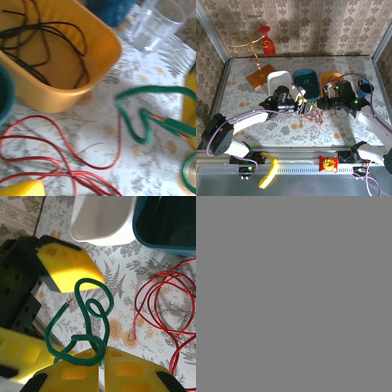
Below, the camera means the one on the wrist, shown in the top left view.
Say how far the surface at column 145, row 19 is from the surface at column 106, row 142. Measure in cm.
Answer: roughly 24.5 cm
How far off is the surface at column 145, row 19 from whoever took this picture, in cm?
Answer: roughly 41.8 cm
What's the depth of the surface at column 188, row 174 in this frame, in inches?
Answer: roughly 12.8 in
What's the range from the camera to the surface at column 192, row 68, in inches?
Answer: roughly 4.7 in
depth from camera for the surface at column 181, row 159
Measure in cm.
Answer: roughly 33.6 cm
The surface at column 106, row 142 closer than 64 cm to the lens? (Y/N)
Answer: Y
